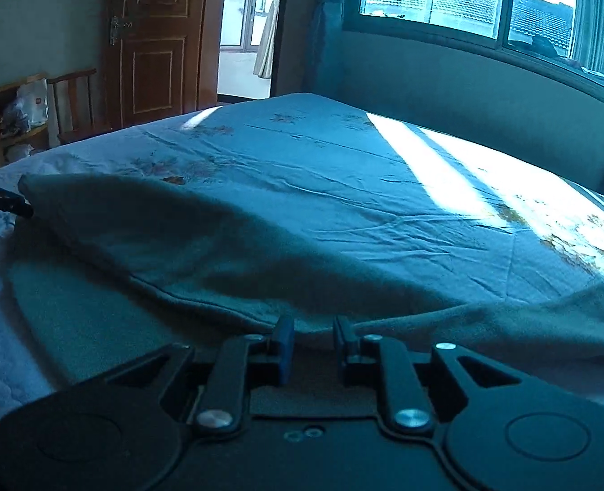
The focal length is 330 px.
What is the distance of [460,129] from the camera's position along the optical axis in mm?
1417

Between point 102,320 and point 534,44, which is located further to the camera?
point 534,44

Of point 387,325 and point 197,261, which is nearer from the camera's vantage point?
point 387,325

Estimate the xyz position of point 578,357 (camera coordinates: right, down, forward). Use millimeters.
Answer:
(279, 114, 239)

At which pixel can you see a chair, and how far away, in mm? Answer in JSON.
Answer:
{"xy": [76, 96], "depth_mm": 1592}

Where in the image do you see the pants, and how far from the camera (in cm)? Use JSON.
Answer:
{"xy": [197, 245], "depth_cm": 32.9}

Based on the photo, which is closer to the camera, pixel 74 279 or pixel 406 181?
pixel 74 279

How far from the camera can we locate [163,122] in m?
0.823

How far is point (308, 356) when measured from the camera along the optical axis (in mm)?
246

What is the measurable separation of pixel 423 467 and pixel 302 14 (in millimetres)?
2030

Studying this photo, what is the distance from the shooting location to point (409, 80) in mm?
1470

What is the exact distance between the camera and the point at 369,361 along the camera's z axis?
9.0 cm

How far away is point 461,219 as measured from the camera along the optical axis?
0.490m

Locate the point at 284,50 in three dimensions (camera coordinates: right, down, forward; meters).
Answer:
(-0.115, -1.175, 1.776)

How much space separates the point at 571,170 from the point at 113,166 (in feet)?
5.859

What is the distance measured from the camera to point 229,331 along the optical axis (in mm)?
260

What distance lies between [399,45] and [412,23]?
16.3 cm

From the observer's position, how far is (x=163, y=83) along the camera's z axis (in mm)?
2053

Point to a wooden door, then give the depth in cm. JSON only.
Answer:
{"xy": [157, 29], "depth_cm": 177.9}

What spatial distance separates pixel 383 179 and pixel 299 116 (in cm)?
53.8

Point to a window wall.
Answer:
[480, 74]
